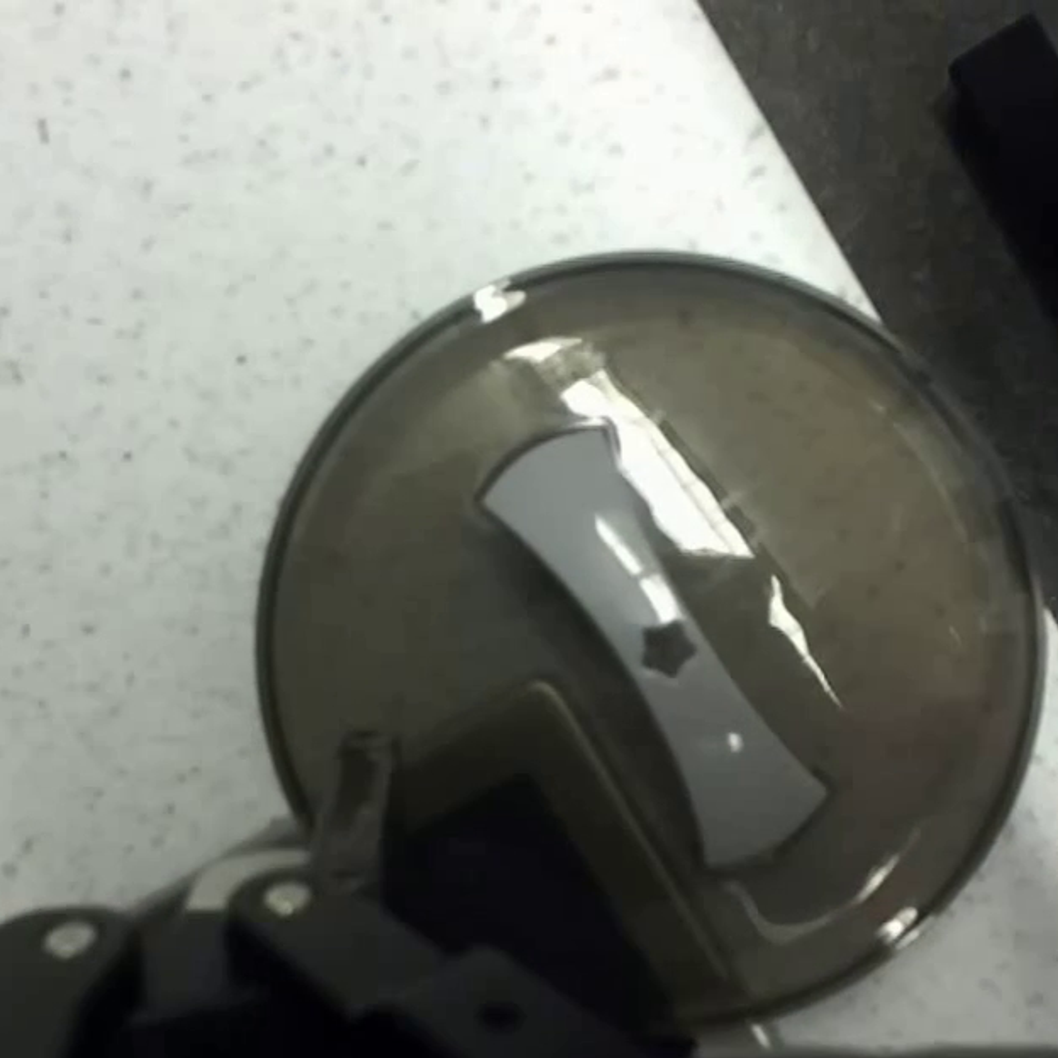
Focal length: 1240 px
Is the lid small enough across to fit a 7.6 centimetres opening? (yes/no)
no
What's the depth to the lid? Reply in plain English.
Roughly 17 centimetres.
